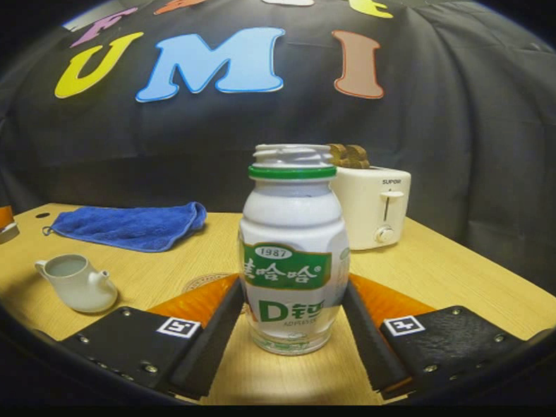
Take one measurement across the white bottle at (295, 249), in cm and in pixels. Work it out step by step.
Physical span ≈ 5.4 cm
Edges: (239, 249), (348, 249)
Span in the image = 348 - 239 = 109 px
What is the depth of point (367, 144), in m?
0.516
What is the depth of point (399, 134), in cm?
50.5
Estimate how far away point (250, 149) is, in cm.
50.9
